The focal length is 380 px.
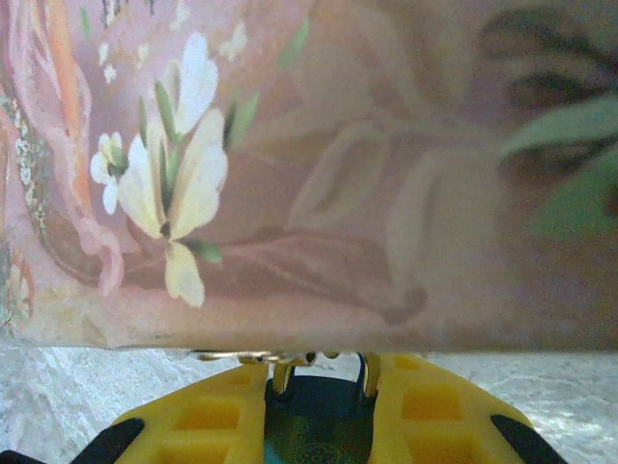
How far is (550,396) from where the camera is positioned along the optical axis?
102 mm

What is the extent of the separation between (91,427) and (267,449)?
0.317 metres

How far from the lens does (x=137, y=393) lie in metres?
0.248

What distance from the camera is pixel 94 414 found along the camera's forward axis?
0.971 ft

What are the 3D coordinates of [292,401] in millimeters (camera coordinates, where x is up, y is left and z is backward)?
(-31, 3, -70)

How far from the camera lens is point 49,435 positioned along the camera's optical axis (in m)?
0.367

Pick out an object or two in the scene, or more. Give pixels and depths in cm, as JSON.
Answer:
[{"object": "padlock", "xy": [314, 427], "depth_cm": 6.6}]

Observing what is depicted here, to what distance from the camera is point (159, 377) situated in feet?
0.750

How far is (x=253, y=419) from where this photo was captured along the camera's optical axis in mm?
64

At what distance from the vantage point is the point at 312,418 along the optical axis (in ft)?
0.219

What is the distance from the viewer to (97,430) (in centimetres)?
29.5

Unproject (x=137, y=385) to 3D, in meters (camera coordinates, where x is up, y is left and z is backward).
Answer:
(-0.101, 0.114, -0.247)

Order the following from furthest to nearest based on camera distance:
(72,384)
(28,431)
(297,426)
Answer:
(28,431)
(72,384)
(297,426)

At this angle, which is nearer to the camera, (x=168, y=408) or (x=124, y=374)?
(x=168, y=408)

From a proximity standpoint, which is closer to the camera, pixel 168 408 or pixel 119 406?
pixel 168 408

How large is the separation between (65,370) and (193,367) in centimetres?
19.8
